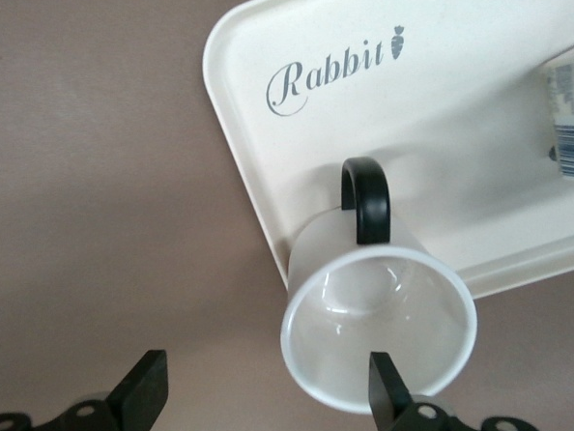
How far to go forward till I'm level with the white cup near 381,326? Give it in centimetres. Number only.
9.5
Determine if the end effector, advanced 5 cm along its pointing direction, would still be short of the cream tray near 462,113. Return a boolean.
true
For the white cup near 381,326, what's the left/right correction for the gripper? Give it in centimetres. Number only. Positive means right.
7.3
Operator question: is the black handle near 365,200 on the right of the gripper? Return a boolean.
true
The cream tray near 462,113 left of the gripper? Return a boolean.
false
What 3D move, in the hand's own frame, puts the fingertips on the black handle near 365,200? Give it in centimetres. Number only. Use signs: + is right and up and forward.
4.5, 7.6, 1.5
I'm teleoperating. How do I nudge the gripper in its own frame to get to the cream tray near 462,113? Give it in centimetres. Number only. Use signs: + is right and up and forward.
11.5, 12.9, 7.5
